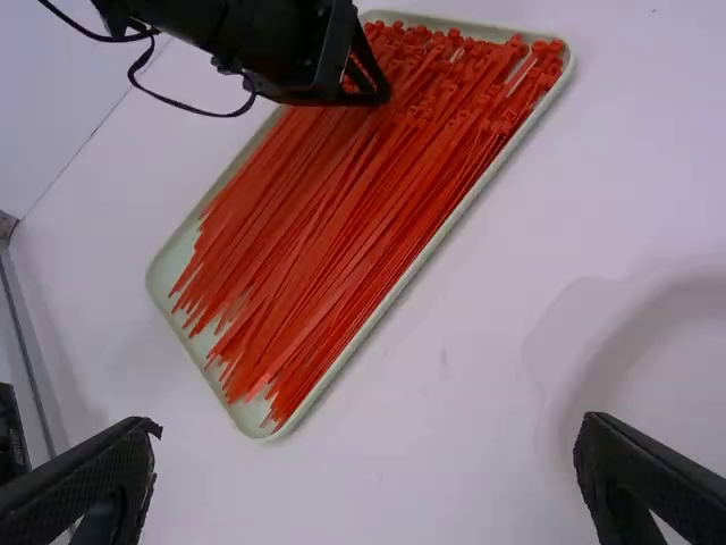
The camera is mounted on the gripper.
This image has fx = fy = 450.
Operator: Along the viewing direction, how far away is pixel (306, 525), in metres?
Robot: 0.278m
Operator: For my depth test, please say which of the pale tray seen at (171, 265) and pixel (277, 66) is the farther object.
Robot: The pale tray seen at (171, 265)
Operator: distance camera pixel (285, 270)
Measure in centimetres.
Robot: 36.6cm
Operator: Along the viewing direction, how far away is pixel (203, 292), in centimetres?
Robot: 41.2cm
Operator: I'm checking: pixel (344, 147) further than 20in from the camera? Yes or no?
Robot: No
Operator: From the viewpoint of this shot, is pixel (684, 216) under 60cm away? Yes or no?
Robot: Yes
